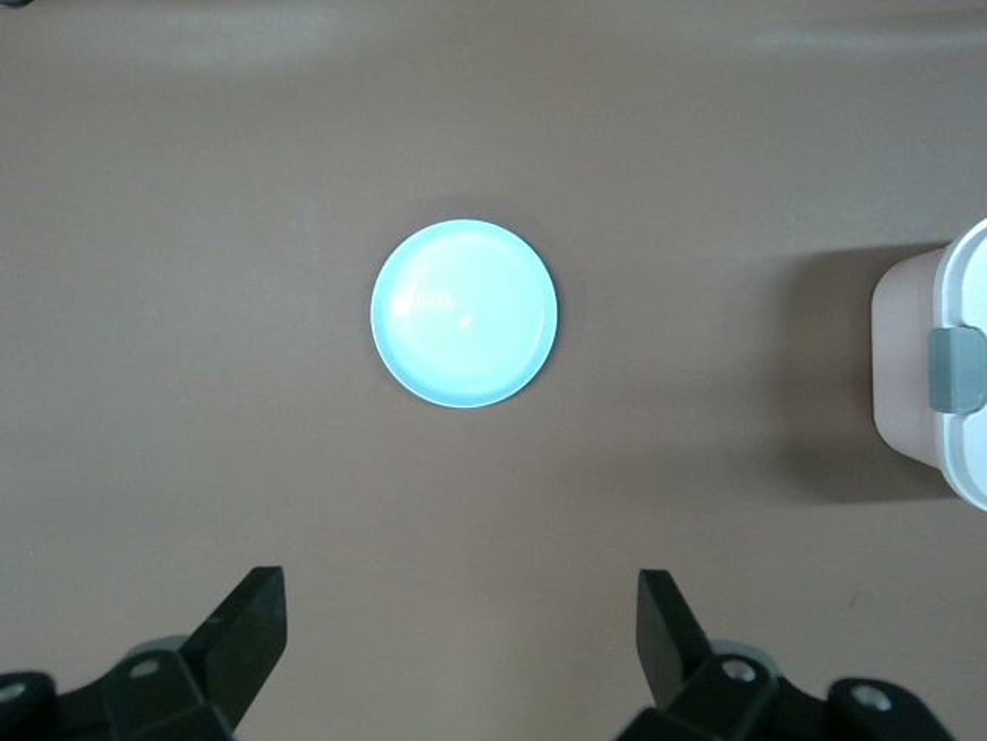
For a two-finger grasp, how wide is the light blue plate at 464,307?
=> Just about 186 millimetres.
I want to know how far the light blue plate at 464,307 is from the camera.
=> Close to 604 millimetres.
